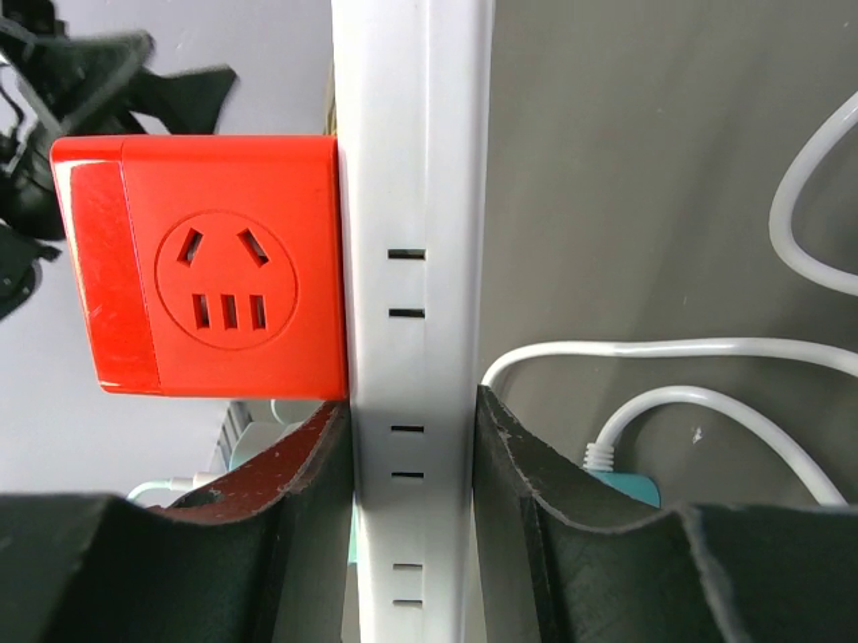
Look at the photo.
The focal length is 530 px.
For my lab report, what is the width of the red cube adapter? Give it in inches.
2.3 inches.
How far would I have to move to get from the white plastic power strip near 409,59 to the red cube adapter near 204,237 in a straight line? Give it in inches.
2.2 inches.
